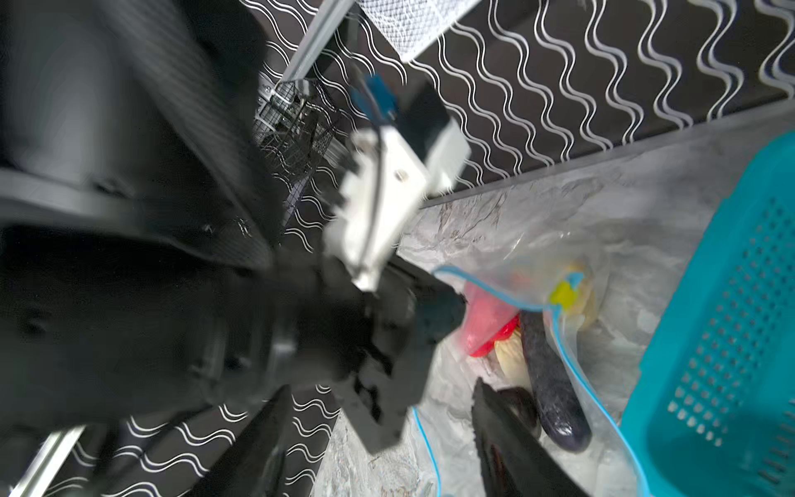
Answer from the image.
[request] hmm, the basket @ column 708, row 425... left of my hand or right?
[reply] Right
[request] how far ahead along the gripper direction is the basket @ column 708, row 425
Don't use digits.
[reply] Six centimetres
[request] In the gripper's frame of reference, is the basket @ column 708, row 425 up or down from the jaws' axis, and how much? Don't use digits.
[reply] Down by twelve centimetres
